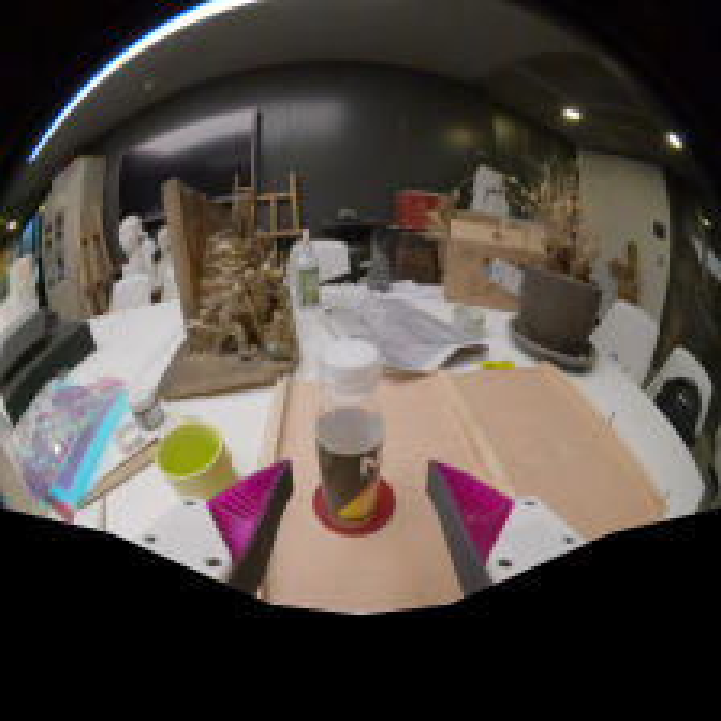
> The bottle at x=349, y=423 — how wide is it in reality (inches)?
About 1.9 inches.
